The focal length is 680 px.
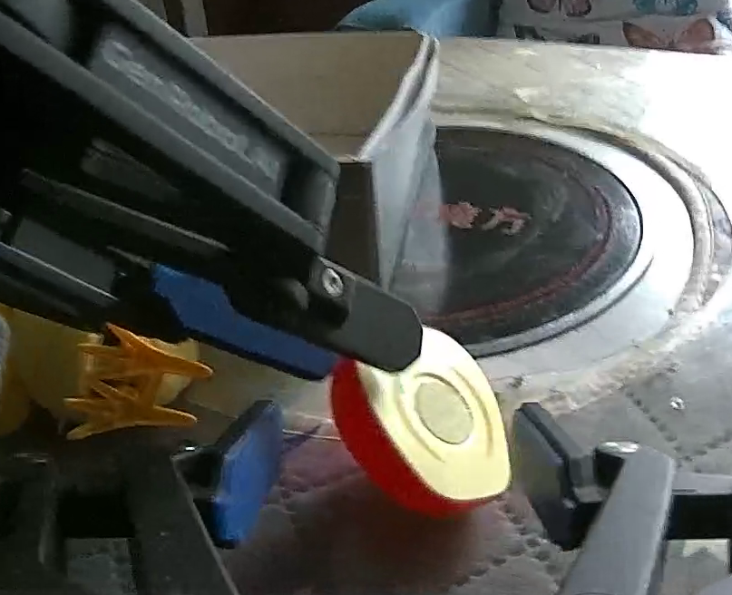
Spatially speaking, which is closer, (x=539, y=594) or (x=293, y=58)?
(x=539, y=594)

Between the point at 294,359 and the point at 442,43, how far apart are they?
0.507 m

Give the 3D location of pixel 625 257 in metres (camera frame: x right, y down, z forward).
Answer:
(0.120, -0.018, 0.295)

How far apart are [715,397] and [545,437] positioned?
127 mm

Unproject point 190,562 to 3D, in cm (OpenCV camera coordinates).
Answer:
(-1.9, 2.9, 6.8)

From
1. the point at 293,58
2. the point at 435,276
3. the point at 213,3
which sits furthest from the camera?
the point at 213,3

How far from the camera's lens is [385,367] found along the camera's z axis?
0.161 metres

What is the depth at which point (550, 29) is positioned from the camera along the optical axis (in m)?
1.516

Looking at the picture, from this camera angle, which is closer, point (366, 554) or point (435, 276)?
point (366, 554)

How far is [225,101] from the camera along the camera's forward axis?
0.097 metres

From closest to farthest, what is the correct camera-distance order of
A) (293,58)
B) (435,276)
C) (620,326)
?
(620,326) → (435,276) → (293,58)

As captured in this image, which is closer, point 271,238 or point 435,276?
point 271,238

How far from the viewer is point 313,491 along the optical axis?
0.202 meters

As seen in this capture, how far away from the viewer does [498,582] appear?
6.63 inches

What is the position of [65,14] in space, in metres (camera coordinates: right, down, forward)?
(-0.041, -0.038, 0.079)

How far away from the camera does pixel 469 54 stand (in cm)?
56.9

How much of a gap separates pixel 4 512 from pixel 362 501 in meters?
0.132

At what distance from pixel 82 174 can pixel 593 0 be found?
163.2cm

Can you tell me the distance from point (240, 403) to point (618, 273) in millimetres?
171

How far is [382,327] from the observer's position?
0.516ft

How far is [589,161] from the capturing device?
1.241ft

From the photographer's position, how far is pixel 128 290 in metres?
0.165

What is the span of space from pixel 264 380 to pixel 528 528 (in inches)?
4.42
